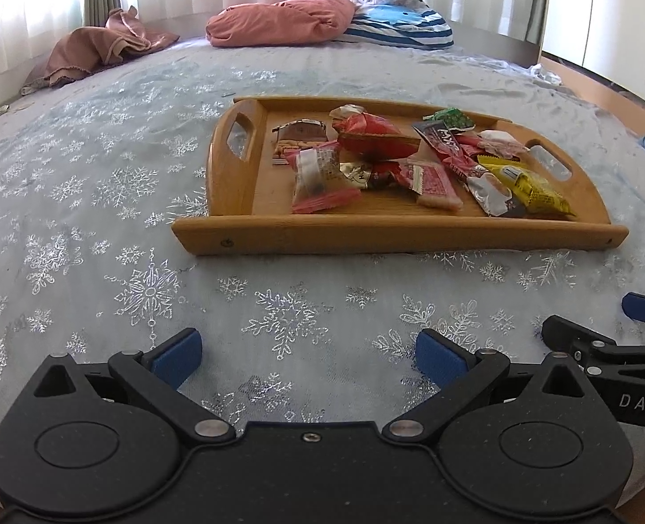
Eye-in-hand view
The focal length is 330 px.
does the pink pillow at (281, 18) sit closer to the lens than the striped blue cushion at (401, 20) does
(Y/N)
Y
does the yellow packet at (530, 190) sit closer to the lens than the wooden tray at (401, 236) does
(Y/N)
N
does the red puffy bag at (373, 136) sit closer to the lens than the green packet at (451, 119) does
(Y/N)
Y
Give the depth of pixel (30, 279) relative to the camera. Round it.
roughly 16 cm
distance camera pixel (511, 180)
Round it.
roughly 24 cm
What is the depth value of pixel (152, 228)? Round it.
roughly 20 cm
